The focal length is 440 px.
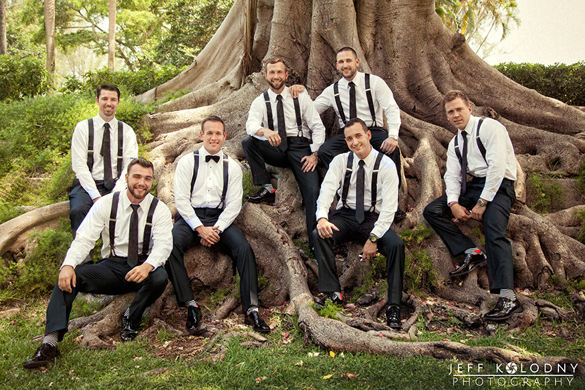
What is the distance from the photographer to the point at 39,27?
2752 centimetres

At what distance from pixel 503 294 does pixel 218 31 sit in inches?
334

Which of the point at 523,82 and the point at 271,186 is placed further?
the point at 523,82

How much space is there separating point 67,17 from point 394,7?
22430mm

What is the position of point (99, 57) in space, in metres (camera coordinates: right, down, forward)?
(-23.94, -17.12, 54.44)

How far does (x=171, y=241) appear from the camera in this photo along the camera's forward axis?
15.1ft

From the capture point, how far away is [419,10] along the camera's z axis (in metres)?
7.50

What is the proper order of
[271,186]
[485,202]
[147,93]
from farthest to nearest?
[147,93]
[271,186]
[485,202]

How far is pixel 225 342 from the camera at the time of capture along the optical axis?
415 centimetres

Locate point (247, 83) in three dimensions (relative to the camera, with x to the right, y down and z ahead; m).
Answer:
(-0.80, -1.96, 7.74)

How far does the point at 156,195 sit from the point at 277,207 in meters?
1.73

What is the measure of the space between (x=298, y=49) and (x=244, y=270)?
4.43 metres

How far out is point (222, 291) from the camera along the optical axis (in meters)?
5.17

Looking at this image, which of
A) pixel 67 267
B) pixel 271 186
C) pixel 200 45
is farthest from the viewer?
pixel 200 45

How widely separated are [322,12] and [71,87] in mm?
8992

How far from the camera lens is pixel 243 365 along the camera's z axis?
12.1ft

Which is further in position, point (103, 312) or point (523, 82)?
point (523, 82)

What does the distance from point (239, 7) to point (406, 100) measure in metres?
4.51

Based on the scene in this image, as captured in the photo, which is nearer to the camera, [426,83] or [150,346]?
[150,346]

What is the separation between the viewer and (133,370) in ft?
12.2

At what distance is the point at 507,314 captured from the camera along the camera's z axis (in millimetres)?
4332

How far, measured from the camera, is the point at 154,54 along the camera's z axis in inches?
778

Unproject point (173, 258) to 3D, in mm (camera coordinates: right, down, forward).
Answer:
(-1289, 688, 4742)
